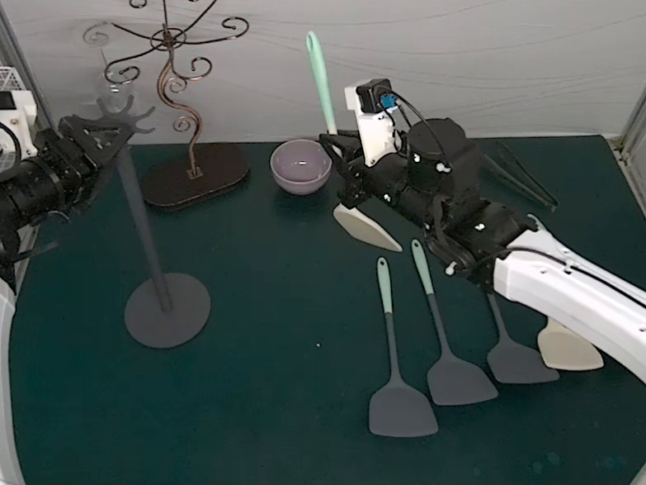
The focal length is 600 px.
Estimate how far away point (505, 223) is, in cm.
60.4
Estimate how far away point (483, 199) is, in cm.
63.7
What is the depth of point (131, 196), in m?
0.776
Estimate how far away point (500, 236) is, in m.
0.595
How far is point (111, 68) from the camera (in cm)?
87.9
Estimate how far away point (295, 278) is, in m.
1.034
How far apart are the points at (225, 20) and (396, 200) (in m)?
0.451
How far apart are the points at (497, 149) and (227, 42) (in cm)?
60.5
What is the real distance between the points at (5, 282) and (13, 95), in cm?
24.1
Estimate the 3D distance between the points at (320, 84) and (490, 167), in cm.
57.6
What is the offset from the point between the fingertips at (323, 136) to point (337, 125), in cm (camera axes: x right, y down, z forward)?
1.7, -1.3, -1.7
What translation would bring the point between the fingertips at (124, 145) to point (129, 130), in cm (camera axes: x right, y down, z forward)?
1.6, -1.3, -3.3
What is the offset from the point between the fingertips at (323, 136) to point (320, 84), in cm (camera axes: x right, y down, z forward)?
-0.3, -5.8, -4.3
